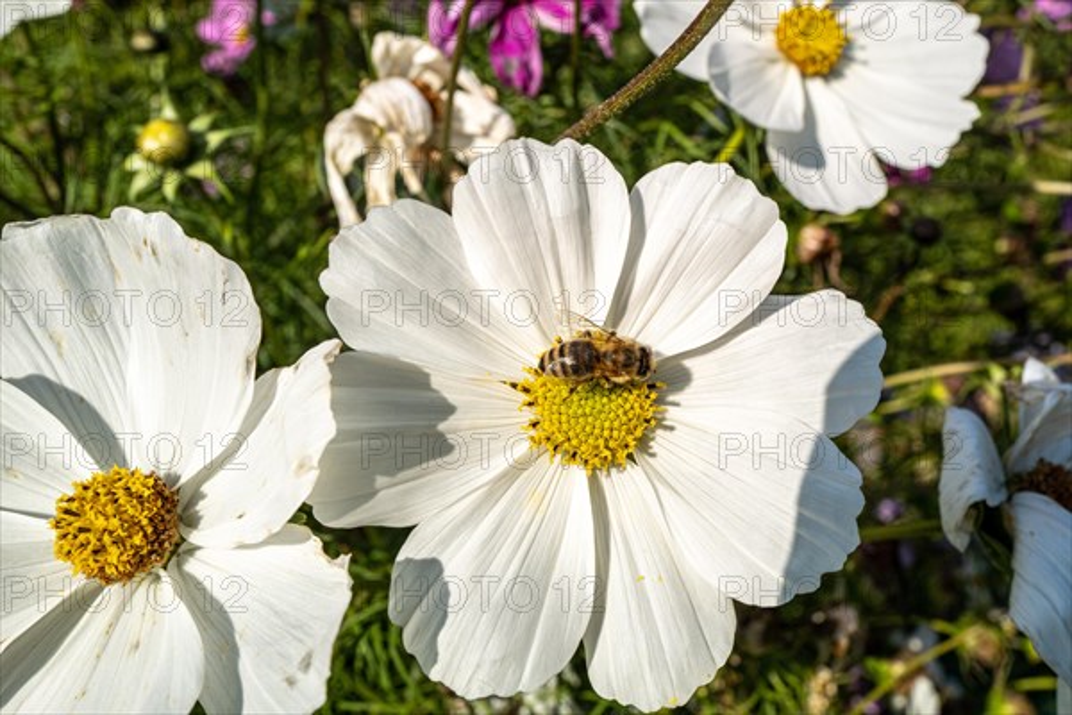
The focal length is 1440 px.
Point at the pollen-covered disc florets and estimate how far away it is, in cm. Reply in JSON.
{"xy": [588, 419], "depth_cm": 17.4}
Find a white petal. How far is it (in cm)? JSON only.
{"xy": [649, 603], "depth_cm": 16.7}
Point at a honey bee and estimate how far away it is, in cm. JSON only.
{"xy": [599, 358], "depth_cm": 16.8}
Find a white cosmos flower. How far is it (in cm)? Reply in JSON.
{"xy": [642, 445], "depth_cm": 17.7}
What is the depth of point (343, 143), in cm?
20.8
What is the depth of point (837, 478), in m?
0.17
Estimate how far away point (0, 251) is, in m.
0.16
